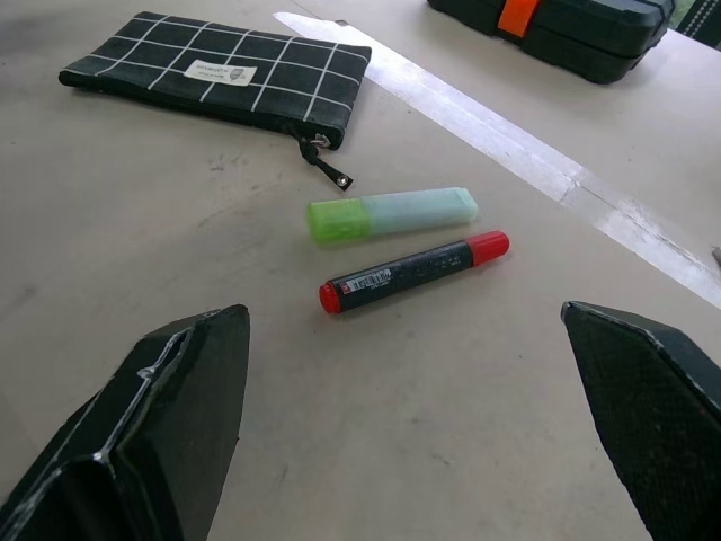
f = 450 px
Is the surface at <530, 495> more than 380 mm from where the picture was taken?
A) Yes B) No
B)
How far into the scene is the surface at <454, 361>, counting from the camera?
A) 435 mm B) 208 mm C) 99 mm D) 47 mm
B)
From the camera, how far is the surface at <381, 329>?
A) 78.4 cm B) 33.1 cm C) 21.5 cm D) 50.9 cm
C)
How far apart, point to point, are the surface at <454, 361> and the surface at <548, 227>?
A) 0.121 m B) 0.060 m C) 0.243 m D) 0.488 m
A)
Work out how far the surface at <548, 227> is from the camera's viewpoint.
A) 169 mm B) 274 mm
B)
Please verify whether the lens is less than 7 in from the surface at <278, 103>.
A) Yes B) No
B)
